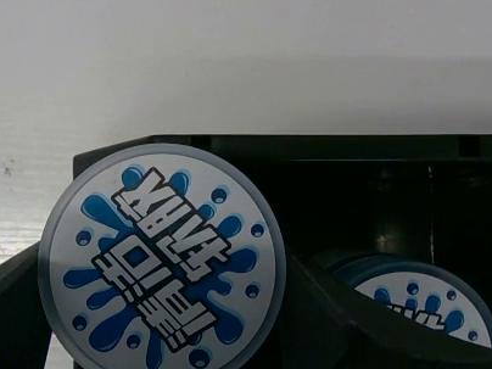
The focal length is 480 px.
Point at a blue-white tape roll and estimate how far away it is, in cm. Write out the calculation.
Pixel: (163, 267)
Opposite edges: (39, 269), (284, 269)
Apparent size = 284 - 39 = 245 px
True size: about 6.3 cm
Distance = focal length * true size / apparent size = 480 * 6.3 / 245 = 12.3 cm
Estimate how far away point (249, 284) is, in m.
0.117
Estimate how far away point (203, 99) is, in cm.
24.2
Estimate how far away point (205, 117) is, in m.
0.242
